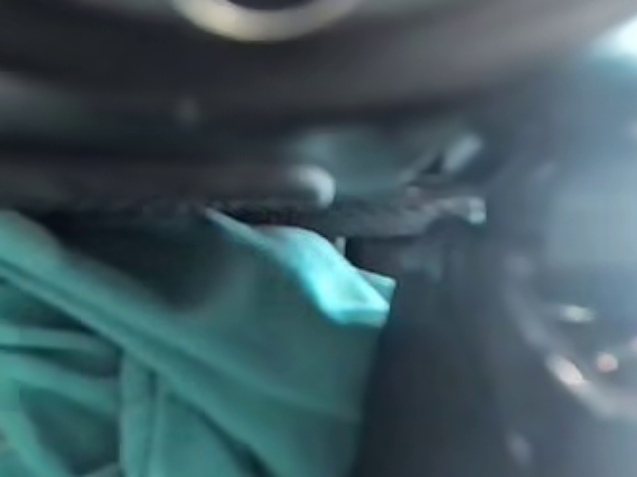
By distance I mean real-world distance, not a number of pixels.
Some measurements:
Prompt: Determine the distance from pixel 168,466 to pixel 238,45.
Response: The distance is about 48 mm.

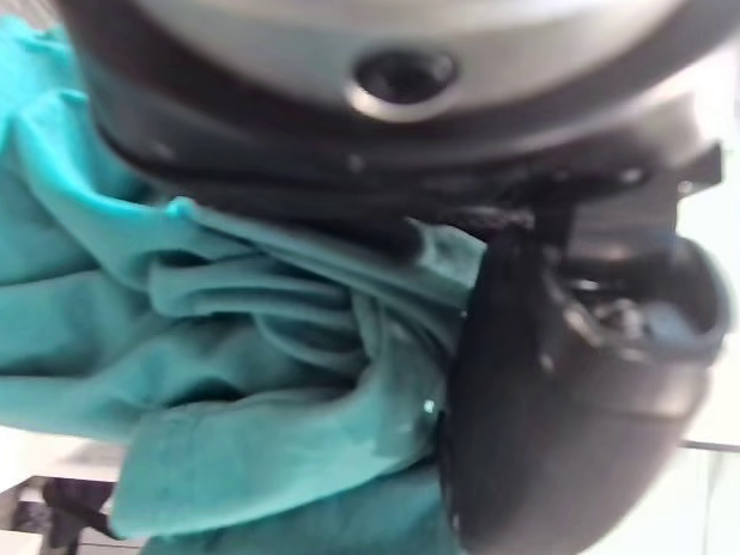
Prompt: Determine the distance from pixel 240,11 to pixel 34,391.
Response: The distance is about 95 mm.

